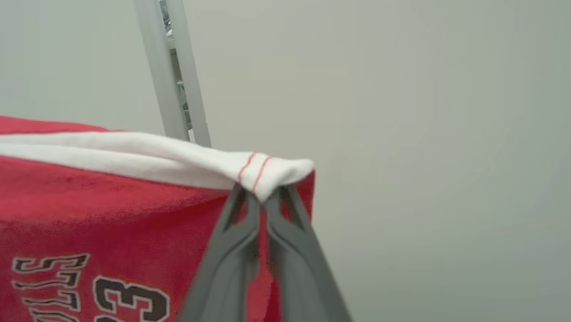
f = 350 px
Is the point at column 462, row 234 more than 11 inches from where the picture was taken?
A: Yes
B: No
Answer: A: Yes
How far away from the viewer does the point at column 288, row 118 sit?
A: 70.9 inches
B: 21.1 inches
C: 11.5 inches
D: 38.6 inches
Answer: B: 21.1 inches
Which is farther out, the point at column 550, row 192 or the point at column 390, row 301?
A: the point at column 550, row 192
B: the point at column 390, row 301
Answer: B: the point at column 390, row 301
